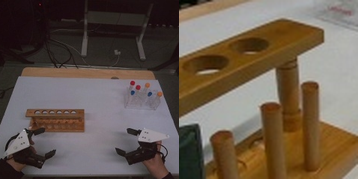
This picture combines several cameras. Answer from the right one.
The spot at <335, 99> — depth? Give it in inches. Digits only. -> 13
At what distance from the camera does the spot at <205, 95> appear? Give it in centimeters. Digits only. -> 19
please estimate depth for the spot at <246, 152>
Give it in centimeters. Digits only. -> 25
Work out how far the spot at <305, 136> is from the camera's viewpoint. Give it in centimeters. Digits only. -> 22
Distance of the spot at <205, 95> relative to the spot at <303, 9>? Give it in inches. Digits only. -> 15
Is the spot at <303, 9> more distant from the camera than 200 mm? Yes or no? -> yes
